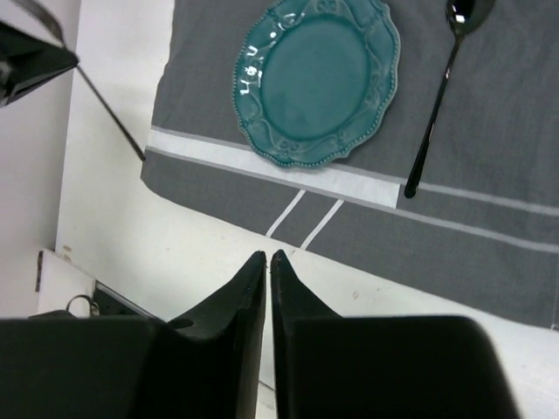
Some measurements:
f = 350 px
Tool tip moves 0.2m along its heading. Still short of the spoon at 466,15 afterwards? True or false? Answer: True
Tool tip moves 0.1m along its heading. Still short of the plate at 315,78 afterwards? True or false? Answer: True
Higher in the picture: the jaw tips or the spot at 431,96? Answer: The spot at 431,96
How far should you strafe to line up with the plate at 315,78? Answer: 0.046m to the right
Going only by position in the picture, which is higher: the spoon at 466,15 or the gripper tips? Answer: The spoon at 466,15
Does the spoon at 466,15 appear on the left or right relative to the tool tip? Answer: Right
